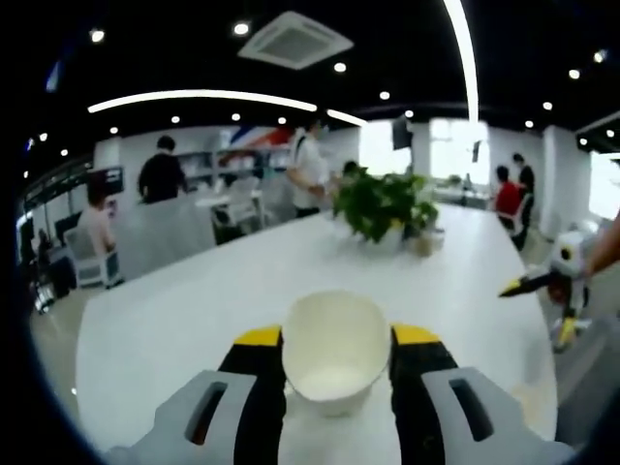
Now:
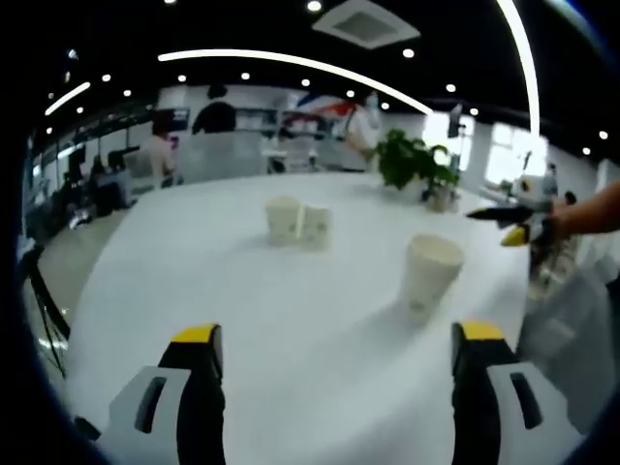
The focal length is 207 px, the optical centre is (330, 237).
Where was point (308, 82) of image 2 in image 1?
[238, 116]
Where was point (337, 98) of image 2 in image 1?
[269, 127]
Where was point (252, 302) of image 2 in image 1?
out of view
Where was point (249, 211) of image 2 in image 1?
[212, 341]
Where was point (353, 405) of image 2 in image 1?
out of view
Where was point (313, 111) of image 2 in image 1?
[247, 146]
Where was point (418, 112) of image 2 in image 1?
[353, 126]
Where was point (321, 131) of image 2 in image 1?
[258, 166]
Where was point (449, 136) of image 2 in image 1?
[396, 147]
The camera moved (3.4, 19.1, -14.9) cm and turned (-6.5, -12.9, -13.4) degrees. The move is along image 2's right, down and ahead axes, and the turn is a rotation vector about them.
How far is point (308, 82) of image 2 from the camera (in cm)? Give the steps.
Match in image 1: (238, 116)
Lens distortion: too large to triangulate
Estimated depth ≈ 445.9 cm
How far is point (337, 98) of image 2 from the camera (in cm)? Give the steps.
Match in image 1: (269, 127)
Lens distortion: too large to triangulate
Estimated depth ≈ 508.3 cm
